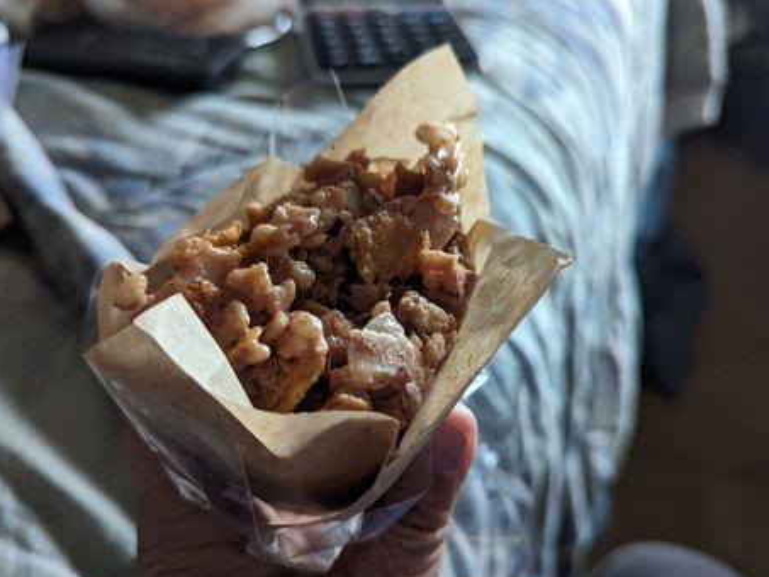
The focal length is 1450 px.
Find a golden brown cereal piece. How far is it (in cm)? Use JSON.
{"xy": [289, 365], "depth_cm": 32.8}
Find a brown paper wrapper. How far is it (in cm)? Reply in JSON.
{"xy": [311, 445], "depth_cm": 32.1}
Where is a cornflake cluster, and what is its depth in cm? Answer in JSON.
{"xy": [333, 284], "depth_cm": 35.5}
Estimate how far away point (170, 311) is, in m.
0.316
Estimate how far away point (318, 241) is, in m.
0.353
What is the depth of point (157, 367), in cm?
31.7
